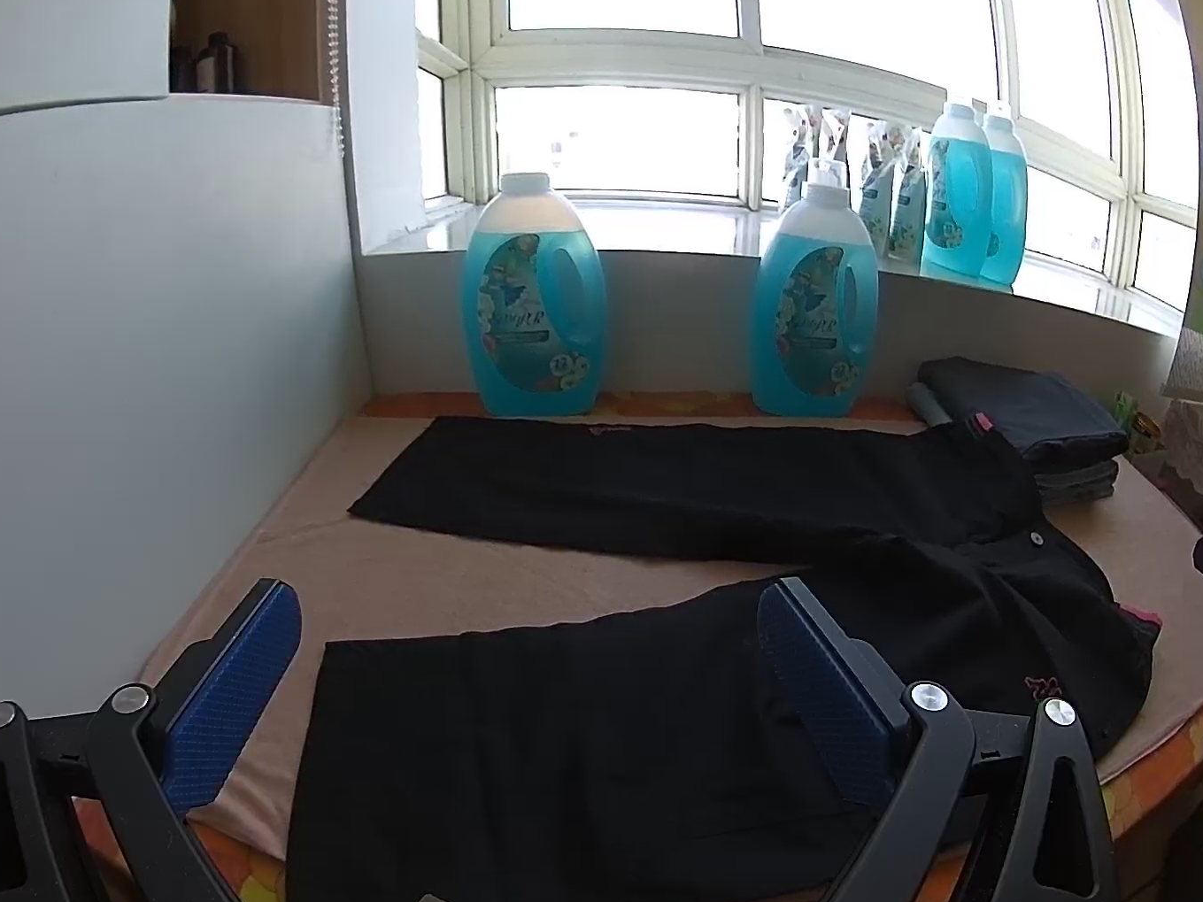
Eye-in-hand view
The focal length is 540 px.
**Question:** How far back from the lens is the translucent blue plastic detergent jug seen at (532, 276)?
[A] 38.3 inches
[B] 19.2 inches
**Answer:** [B]

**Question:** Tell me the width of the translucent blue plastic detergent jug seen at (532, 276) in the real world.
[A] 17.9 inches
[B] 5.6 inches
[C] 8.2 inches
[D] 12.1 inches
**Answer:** [B]

